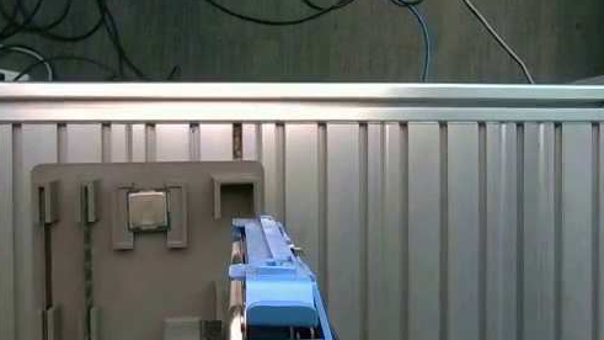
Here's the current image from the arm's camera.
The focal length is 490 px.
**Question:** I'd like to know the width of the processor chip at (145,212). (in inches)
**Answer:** 1.3 in

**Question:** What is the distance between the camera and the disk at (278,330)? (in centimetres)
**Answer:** 12.0 cm

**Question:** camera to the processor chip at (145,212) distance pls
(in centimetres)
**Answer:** 42.6 cm

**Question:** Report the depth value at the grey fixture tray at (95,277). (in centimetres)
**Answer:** 43.1 cm

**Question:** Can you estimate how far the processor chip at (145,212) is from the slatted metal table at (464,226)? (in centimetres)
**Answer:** 30.5 cm

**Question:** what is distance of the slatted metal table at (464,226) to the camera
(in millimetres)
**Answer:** 472 mm

